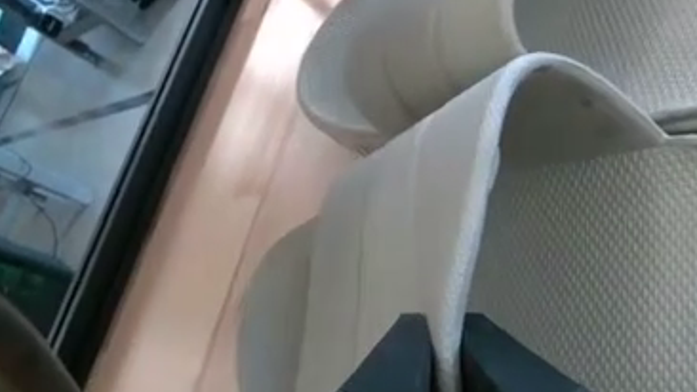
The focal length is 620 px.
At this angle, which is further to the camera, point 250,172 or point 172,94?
point 172,94

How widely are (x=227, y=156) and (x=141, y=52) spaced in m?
3.14

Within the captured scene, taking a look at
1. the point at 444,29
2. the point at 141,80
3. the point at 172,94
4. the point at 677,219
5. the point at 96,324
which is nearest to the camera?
the point at 677,219

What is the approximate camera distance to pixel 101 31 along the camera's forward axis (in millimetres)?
3489

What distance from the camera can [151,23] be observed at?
3261mm

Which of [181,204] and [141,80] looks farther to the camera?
[141,80]

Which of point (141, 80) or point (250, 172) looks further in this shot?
point (141, 80)

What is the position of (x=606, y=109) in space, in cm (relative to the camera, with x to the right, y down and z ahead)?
(5.1, -1.7, 11.9)

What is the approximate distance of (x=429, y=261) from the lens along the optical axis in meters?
0.10

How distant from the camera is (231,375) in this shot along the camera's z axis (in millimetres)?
235

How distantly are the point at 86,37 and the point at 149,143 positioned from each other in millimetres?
3609

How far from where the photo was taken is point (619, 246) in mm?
124

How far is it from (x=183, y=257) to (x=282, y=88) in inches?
3.72

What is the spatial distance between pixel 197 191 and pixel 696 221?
0.816 ft

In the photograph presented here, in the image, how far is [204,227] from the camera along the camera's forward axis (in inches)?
11.83

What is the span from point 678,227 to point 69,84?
4206 millimetres

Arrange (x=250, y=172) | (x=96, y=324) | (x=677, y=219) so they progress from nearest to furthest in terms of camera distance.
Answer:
(x=677, y=219)
(x=250, y=172)
(x=96, y=324)

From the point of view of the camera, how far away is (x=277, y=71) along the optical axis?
317 millimetres

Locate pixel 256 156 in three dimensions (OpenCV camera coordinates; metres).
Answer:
(-0.043, -0.018, 0.294)

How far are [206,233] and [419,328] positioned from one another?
21.6 centimetres

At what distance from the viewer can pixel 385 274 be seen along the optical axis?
11.6 cm

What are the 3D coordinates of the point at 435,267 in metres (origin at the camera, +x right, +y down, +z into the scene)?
(0.014, 0.012, 0.099)

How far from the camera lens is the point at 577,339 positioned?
122mm
